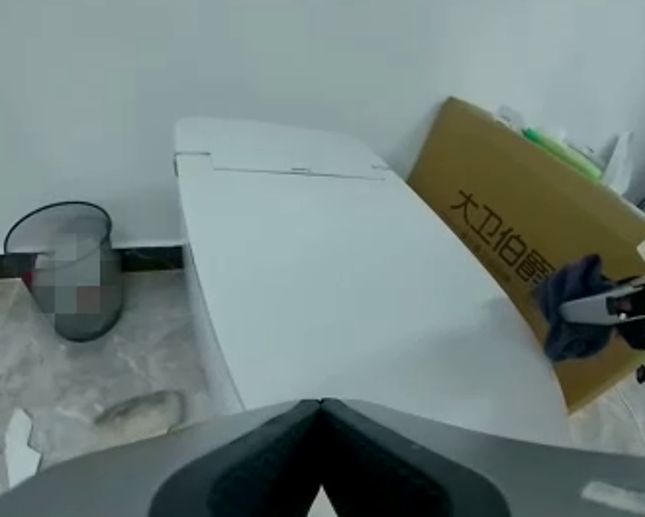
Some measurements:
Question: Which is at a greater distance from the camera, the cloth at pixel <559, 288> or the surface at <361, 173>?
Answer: Looks like the surface at <361, 173>.

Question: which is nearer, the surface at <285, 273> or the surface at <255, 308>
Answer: Should be the surface at <255, 308>.

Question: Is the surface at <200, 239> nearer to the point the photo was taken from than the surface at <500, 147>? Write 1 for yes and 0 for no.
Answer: 1

